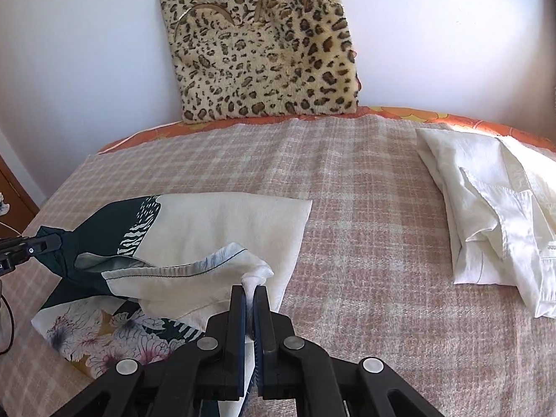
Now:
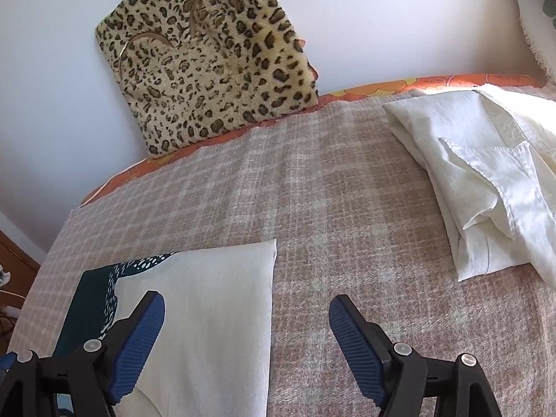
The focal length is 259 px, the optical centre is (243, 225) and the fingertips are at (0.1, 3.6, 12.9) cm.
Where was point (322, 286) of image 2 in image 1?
[342, 263]
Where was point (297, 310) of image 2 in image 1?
[318, 279]
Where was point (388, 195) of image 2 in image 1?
[406, 204]
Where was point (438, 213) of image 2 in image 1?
[446, 228]
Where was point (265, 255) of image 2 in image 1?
[301, 212]
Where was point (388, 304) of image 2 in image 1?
[395, 289]
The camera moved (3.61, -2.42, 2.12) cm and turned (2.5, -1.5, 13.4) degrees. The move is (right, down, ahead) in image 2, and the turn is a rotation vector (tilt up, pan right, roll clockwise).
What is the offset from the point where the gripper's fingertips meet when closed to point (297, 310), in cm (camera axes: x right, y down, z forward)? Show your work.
In image 1: (318, 279)
Lens distortion: small
With the camera's turn undone = (318, 279) rotated by (-2.5, 1.5, -13.4) degrees = (338, 271)
Parallax in x = 338 - 297 = 41 px
Pixels from centre = 338 - 243 = 95 px
Depth = (focal length · move right - pixels from centre · move ahead) / parallax = (259 · 3.61 - 95 · 2.12) / 41 = (934.99 - 201.4) / 41 = 733.59 / 41 = 17.9 cm
Right of the camera ≈ 4.0 cm
Down from the camera ≈ 6.2 cm
From the fingertips = (right, down, depth) - fingertips = (4.0, 6.2, 17.9) - (0.1, 3.6, 12.9) = (3.9, 2.6, 5.0) cm
If I closed now, would that point be between the fingertips? no
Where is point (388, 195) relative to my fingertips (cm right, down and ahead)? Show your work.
In image 1: (406, 204)
Lens distortion: too large to triangulate
Depth ≈ 19.8 cm
Right of the camera ≈ 12.5 cm
Down from the camera ≈ -2.6 cm
From the fingertips = (right, down, depth) - fingertips = (12.5, -2.6, 19.8) - (0.1, 3.6, 12.9) = (12.4, -6.2, 6.9) cm
If I closed now, would that point be between the fingertips? no
